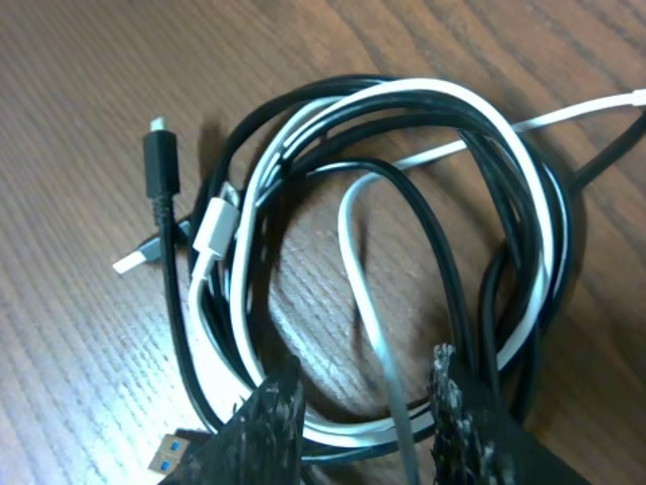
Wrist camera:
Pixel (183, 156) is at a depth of 168 mm.
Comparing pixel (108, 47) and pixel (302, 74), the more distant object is pixel (108, 47).
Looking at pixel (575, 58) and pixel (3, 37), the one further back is pixel (3, 37).
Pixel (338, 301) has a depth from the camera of 145 mm.
